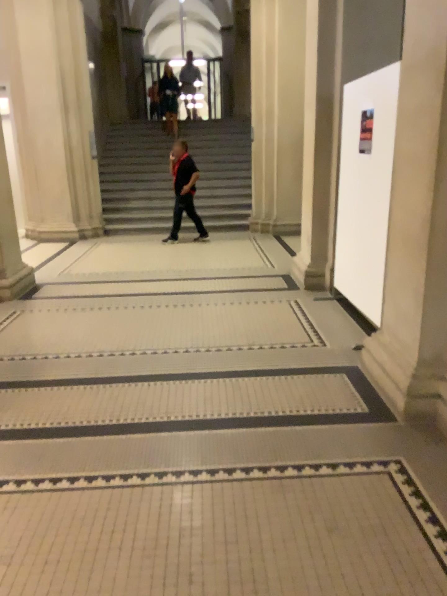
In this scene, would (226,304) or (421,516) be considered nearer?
(421,516)

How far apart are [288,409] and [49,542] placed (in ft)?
4.68

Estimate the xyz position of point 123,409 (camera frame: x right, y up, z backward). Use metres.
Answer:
(-0.57, -0.68, -2.82)

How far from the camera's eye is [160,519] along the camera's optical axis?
6.43 ft

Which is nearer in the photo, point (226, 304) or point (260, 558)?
point (260, 558)

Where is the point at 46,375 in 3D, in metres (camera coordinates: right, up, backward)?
(-1.19, -0.57, -3.30)

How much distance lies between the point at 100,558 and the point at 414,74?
2582 millimetres

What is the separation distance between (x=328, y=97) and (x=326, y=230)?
125 centimetres

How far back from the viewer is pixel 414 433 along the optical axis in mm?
2527

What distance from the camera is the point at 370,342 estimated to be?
3203mm

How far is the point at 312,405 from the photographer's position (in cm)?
283

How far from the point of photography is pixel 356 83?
3.90 m

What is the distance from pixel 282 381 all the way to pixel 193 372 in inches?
23.6

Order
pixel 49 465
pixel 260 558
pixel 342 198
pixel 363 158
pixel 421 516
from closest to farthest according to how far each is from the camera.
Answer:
pixel 260 558 < pixel 421 516 < pixel 49 465 < pixel 363 158 < pixel 342 198

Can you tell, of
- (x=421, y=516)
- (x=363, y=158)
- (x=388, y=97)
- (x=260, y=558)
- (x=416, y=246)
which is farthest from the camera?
(x=363, y=158)

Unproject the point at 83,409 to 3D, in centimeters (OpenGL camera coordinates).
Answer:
(-81, -69, -283)

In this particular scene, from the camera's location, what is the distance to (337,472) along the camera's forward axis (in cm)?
222

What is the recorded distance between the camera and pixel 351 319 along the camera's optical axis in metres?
4.17

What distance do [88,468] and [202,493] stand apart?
573mm

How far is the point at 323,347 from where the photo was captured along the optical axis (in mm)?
3604

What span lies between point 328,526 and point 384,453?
589mm

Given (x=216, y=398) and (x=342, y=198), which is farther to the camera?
(x=342, y=198)

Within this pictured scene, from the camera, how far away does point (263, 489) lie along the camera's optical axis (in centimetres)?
213
